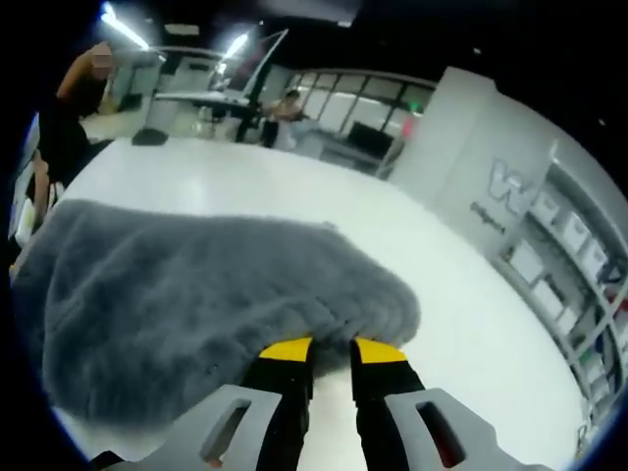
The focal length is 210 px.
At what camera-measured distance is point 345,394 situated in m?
0.118

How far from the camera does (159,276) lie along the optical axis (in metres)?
0.107

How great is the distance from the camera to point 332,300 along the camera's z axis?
0.133m

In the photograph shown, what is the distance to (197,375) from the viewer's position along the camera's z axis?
0.074 metres

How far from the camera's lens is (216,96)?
386 mm

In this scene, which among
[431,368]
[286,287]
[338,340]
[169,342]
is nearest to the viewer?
[169,342]

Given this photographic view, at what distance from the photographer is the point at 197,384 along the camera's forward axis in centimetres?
7.0

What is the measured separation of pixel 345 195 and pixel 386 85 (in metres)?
4.285

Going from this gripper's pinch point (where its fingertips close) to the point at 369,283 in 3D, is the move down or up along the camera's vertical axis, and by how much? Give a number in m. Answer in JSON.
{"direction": "up", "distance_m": 0.025}

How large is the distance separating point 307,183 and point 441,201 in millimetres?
2446

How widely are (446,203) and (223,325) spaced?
2.750m

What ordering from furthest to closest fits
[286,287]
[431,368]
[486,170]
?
[486,170]
[431,368]
[286,287]

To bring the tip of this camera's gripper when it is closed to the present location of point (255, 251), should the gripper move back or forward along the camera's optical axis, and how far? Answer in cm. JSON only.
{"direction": "forward", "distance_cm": 2.8}

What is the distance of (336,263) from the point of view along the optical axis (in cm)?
17.1

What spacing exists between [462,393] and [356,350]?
0.172 m

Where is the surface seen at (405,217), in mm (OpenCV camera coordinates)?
(226, -77, 566)

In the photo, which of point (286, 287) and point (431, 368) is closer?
point (286, 287)

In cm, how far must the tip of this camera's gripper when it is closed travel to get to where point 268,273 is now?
6.5

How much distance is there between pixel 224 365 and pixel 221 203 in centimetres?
21.6

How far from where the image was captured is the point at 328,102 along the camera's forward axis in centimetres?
437.0

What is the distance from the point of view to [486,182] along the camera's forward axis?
1.883 m

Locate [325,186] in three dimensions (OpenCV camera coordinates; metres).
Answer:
(-0.003, -0.135, 0.480)

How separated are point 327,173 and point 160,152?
465 millimetres

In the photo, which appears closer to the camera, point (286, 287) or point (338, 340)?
point (338, 340)

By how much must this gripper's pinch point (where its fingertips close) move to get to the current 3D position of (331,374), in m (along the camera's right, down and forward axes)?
(-0.008, 0.037, 0.001)

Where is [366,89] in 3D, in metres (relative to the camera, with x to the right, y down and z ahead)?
(0.858, -3.343, 3.557)
